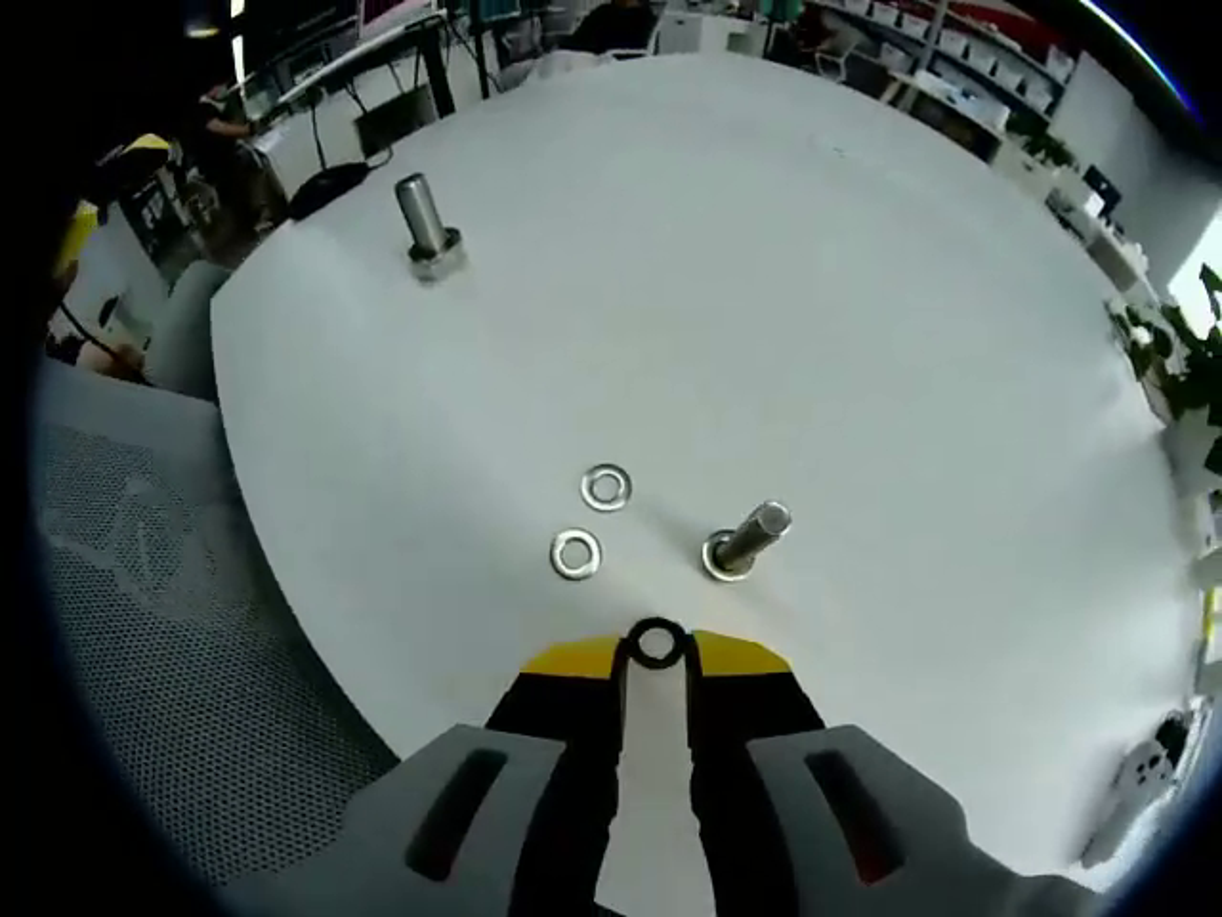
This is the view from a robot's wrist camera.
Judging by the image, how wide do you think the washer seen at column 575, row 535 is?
approx. 1.9 cm
